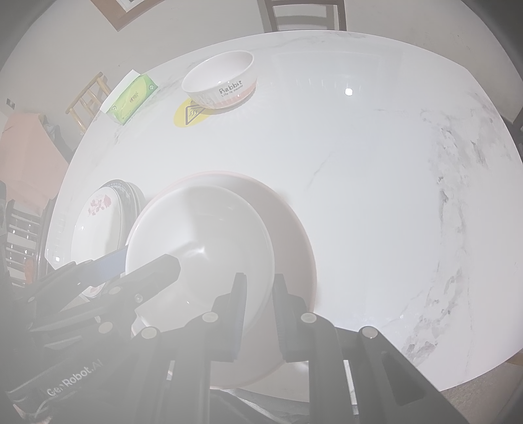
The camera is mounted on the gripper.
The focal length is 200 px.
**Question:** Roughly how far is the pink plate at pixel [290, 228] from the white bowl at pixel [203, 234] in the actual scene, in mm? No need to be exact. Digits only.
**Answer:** 83

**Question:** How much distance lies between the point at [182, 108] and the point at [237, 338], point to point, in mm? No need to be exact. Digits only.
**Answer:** 376

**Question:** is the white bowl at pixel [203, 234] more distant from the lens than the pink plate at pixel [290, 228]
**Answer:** yes

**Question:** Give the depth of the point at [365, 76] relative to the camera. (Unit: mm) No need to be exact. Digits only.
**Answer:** 227

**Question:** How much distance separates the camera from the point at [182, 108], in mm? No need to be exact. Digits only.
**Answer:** 306

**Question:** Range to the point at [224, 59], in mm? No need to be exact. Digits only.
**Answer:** 240

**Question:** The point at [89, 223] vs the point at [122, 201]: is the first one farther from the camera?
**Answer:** yes

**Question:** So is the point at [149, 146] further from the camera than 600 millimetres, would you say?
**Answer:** no

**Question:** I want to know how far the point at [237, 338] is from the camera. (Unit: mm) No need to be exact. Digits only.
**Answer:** 70

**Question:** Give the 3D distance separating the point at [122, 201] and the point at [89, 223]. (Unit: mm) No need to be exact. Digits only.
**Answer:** 124

